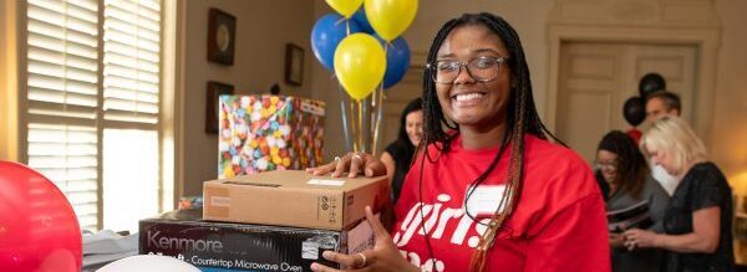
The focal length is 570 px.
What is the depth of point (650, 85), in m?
4.367
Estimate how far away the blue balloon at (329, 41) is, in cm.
245.3
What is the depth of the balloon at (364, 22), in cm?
244.9
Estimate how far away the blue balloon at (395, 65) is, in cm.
252.0
